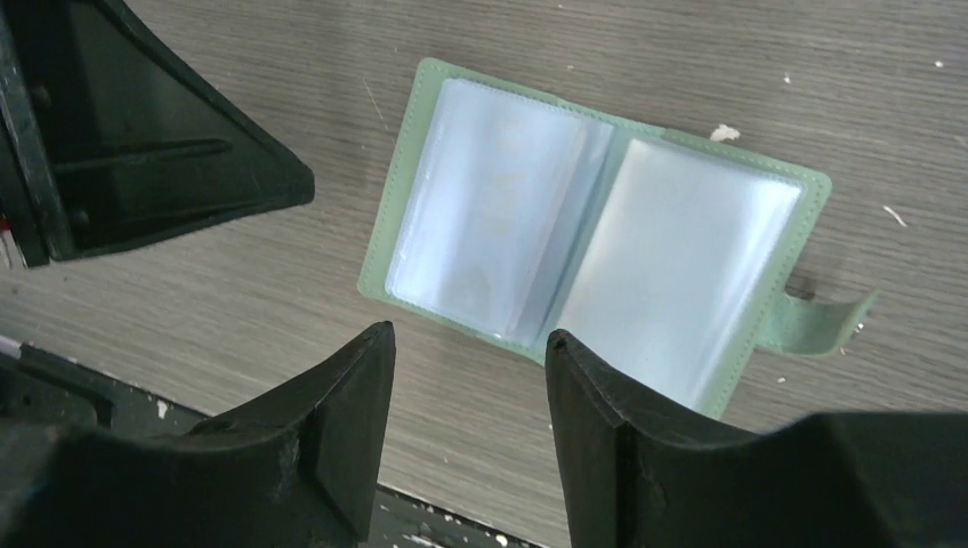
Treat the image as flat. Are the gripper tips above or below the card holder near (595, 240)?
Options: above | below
below
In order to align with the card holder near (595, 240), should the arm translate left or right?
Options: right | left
right
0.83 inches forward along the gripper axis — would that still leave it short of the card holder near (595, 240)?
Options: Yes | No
Yes
